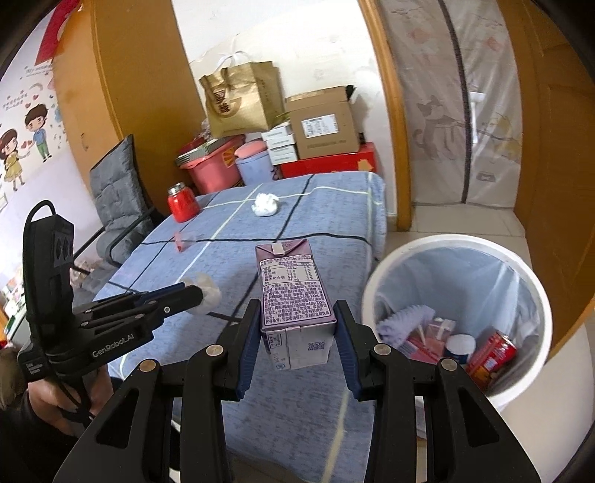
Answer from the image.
Which side of the metal lid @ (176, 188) do I nudge, left or right, so it ends up closer to the middle of the image?
(A) right
(B) left
-> B
If the photo were rotated a quarter turn counterclockwise, would the metal lid end up nearer the bottom or top?
(A) bottom
(B) top
-> A
Should a claim that the purple drink carton @ (298, 322) takes up more space than the paper bag @ (244, 101) be corrected?
(A) no
(B) yes
-> B
